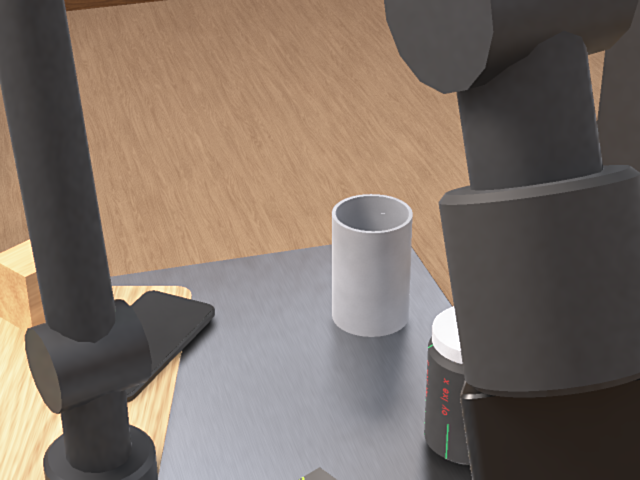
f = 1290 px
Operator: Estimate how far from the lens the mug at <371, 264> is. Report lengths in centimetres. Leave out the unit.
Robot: 110.4
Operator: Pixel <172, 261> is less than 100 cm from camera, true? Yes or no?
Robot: no
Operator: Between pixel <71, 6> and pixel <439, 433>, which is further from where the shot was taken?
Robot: pixel <71, 6>
